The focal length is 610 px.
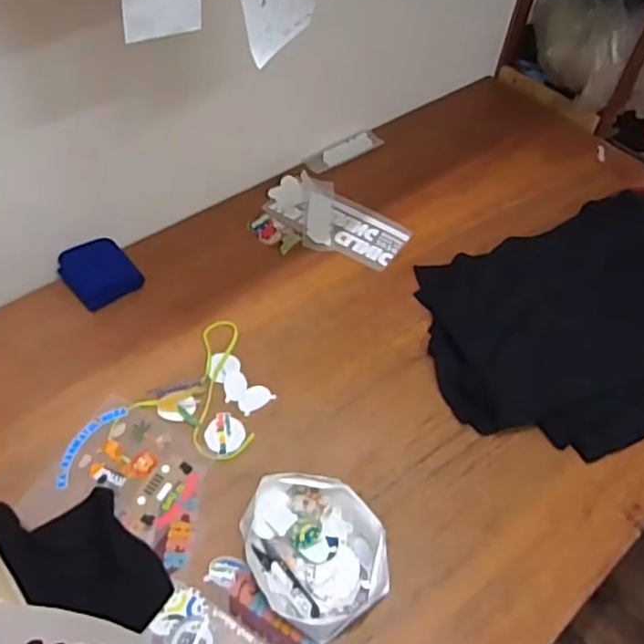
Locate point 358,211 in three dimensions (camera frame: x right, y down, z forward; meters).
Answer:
(0.073, -0.229, 1.256)

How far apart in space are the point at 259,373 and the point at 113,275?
31.7 centimetres

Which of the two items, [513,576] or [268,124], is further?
[268,124]

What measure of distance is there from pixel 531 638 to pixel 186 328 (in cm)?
66.1

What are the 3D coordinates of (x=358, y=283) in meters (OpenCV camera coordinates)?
(0.065, -0.072, 1.128)

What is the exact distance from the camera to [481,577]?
2.745 ft

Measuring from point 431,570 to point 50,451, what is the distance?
1.809ft

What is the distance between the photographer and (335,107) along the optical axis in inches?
51.57

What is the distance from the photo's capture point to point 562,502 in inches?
35.66

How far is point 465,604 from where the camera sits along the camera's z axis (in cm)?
81.4

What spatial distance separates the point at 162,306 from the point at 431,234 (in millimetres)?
544

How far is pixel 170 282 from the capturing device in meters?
1.07

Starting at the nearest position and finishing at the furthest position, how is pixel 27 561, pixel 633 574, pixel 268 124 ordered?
pixel 27 561, pixel 268 124, pixel 633 574

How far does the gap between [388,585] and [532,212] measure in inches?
32.55

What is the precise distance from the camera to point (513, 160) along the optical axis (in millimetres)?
1416

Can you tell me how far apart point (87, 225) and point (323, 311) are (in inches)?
17.41

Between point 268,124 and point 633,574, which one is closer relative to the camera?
point 268,124

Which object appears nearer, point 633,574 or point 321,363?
point 321,363

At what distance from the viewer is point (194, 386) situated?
96.3 cm

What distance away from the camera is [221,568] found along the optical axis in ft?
2.61

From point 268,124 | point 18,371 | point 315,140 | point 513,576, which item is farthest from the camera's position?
point 315,140

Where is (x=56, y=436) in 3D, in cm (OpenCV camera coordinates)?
(-38.7, 16.5, 88.8)

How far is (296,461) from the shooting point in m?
0.91
